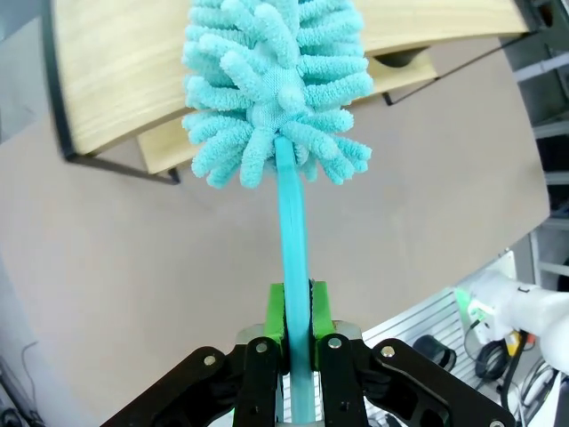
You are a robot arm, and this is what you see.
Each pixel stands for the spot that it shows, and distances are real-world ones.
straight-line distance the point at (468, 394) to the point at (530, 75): 228.2 centimeters.
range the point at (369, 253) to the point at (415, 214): 11.8 centimeters.
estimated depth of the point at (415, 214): 57.2 centimeters.
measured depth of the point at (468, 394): 7.3 centimeters.
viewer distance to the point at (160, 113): 16.9 centimeters.
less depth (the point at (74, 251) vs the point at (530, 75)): The point at (74, 251).
